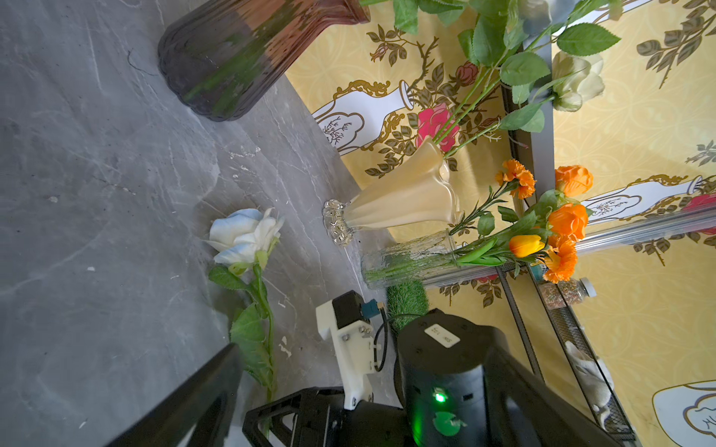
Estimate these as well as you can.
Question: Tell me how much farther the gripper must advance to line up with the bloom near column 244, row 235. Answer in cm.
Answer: 14.4 cm

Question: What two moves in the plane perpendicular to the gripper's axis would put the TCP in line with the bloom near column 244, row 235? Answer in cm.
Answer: Left: 11.0 cm, down: 3.5 cm

